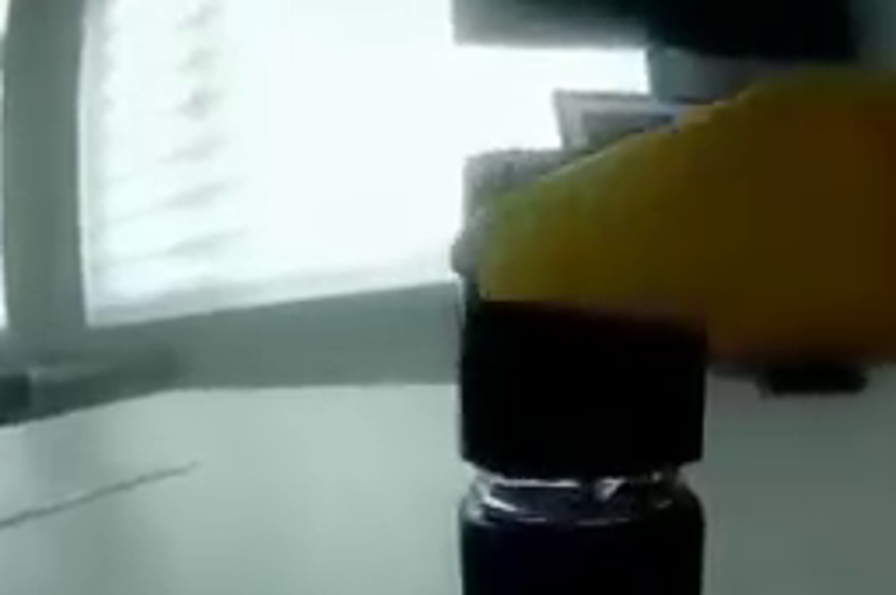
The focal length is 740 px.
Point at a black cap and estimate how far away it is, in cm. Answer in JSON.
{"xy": [568, 393], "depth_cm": 8.2}
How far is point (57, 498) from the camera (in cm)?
46.9
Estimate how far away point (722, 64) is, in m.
1.122
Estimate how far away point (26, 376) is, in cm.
144.9
